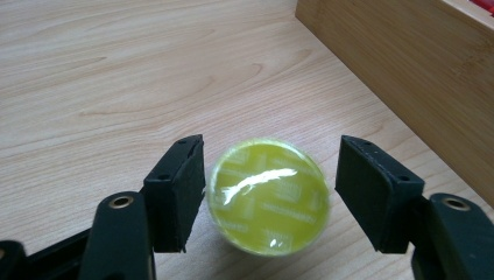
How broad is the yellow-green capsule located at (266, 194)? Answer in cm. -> 4.3 centimetres
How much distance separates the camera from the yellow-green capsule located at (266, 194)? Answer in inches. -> 3.4 inches
